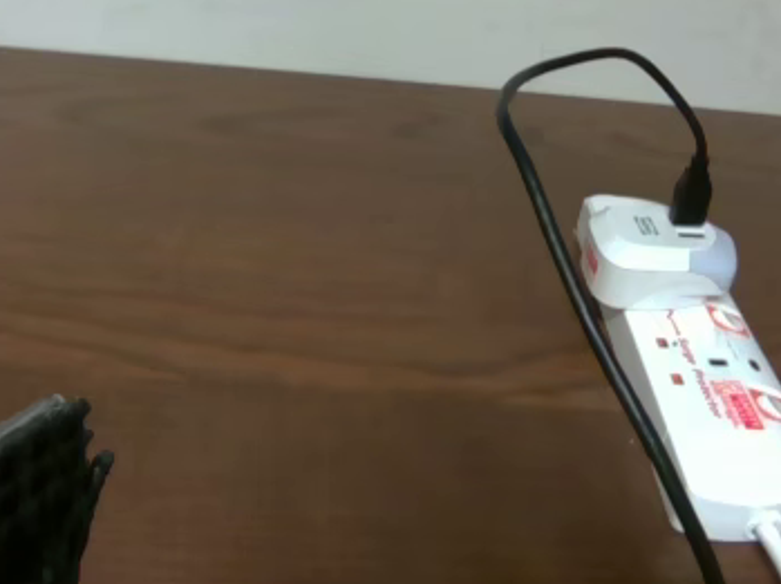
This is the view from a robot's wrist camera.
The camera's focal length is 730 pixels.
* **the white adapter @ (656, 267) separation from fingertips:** 26.9 centimetres
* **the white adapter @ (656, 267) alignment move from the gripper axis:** right: 10.5 centimetres, down: 10.2 centimetres
